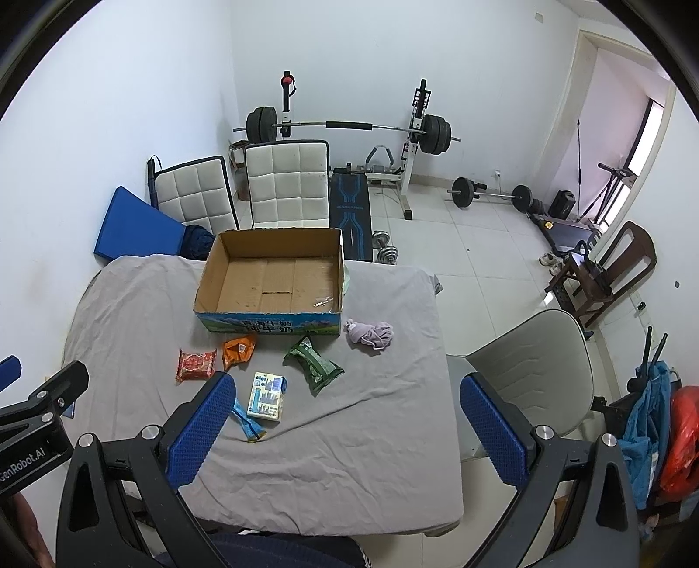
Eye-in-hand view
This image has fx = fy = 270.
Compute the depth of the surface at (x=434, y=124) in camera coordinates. 1.61 m
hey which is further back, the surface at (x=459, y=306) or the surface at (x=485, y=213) the surface at (x=485, y=213)
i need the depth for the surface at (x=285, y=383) 0.56 m
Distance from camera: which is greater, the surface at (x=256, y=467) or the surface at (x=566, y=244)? the surface at (x=566, y=244)
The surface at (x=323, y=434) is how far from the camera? 0.51 m
